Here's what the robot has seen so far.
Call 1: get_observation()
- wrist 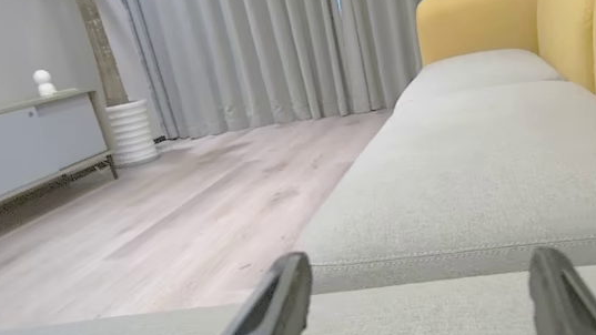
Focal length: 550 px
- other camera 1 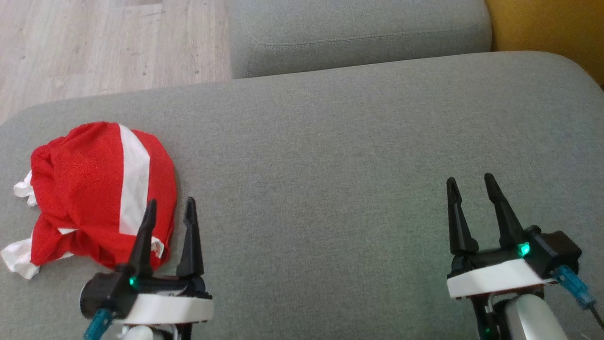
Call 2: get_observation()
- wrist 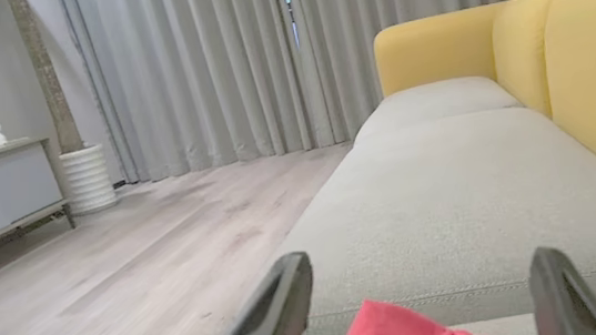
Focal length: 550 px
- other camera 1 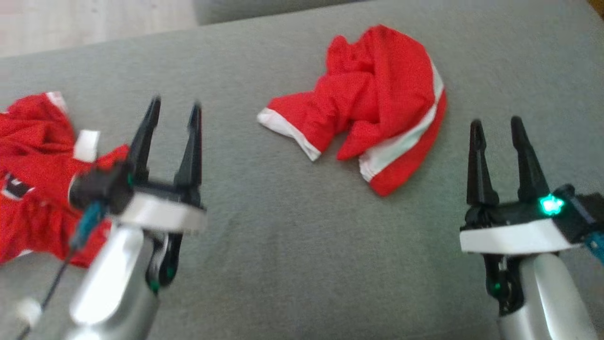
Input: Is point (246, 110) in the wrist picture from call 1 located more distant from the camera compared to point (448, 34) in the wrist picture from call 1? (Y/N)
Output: Y
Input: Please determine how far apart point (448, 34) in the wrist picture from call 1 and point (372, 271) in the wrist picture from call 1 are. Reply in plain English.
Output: Just about 2.32 metres.
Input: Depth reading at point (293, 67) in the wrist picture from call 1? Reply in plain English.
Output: Its depth is about 3.85 metres.
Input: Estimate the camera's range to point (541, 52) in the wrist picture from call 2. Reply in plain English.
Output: 1.49 metres from the camera.
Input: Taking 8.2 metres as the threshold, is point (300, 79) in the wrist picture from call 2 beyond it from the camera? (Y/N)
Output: N
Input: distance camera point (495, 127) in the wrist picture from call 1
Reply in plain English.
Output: Roughly 0.97 metres from the viewpoint.
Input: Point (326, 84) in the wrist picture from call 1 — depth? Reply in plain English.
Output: About 3.81 metres.
